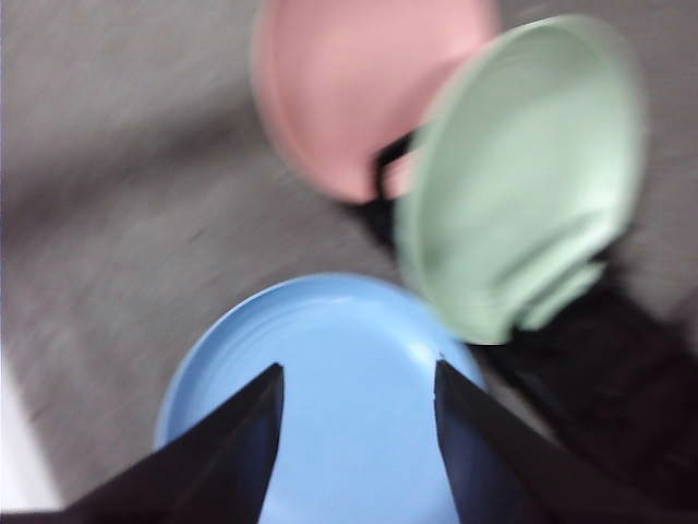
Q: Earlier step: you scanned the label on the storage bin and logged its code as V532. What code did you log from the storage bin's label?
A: V532
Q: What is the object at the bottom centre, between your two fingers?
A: A blue plate
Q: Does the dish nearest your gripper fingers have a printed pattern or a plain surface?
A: It has a plain, solid-coloured surface with no printed pattern.
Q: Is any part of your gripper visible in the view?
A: Yes, two dark gripper fingers show at the bottom of the view.
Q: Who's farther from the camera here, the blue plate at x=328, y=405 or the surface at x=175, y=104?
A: The surface at x=175, y=104
